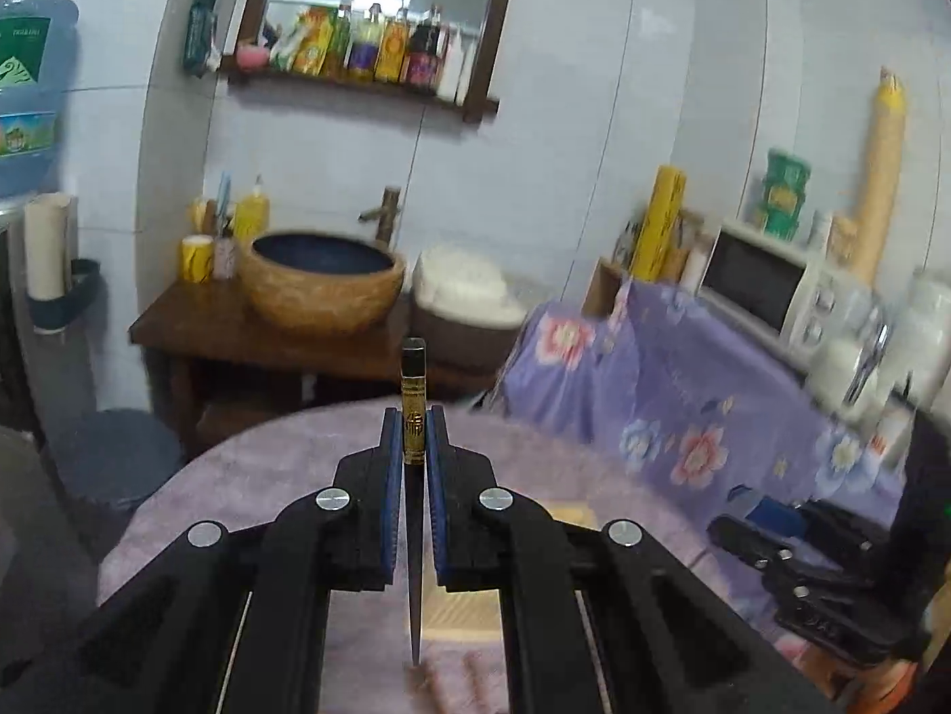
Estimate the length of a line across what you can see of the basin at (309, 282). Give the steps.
True span ≈ 34.1 cm
Edge pixels: (239, 272), (398, 295)
Span in the image = √((398 − 239)² + (295 − 272)²) = 161 px
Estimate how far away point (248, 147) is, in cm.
102.4
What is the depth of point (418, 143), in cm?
109.6
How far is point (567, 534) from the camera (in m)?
0.068
